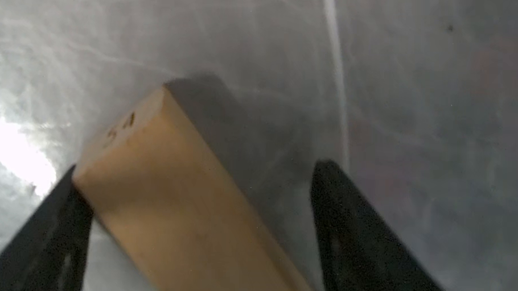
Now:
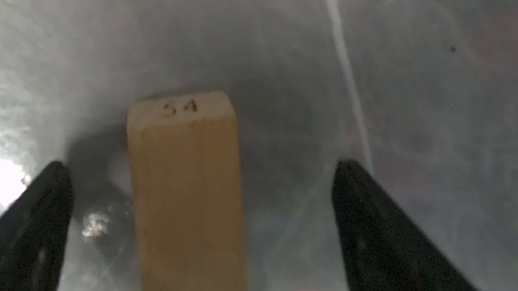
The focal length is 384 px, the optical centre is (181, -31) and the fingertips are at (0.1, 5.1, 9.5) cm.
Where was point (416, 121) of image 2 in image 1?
[400, 97]
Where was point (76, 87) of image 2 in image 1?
[48, 6]
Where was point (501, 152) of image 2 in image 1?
[487, 145]
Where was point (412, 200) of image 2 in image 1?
[385, 177]
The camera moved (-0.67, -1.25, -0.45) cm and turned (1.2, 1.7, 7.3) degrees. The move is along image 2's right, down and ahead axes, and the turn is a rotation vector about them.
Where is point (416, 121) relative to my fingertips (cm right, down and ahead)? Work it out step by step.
Match in image 1: (400, 97)
Lens distortion: small
With the camera's turn undone = (400, 97) rotated by (-1.2, -1.7, -7.3) degrees = (401, 76)
Parallax in y = 76 - 121 = -45 px
Pixels from centre = 76 - (-31) = 107 px
Depth = (focal length * move down - pixels from centre * move ahead) / parallax = (384 * (-1.25) - 107 * (-0.45)) / (-45) = (-480 - (-48.15)) / (-45) = -431.85 / (-45) = 9.6 cm
Right of the camera ≈ 5.9 cm
Down from the camera ≈ 3.6 cm
From the fingertips = (right, down, depth) - fingertips = (5.9, 3.6, 9.6) - (0.1, 5.1, 9.5) = (5.8, -1.5, 0.1) cm
Would the fingertips close on that exact spot? no
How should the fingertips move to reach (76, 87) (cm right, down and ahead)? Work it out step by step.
Match in image 1: (48, 6)
Lens distortion: small, but non-square pixels can throw off triangulation
Estimated depth ≈ 9.0 cm
Right of the camera ≈ -2.4 cm
Down from the camera ≈ 2.6 cm
From the fingertips = (right, down, depth) - fingertips = (-2.4, 2.6, 9.0) - (0.1, 5.1, 9.5) = (-2.5, -2.5, -0.5) cm
Would the fingertips close on that exact spot? no
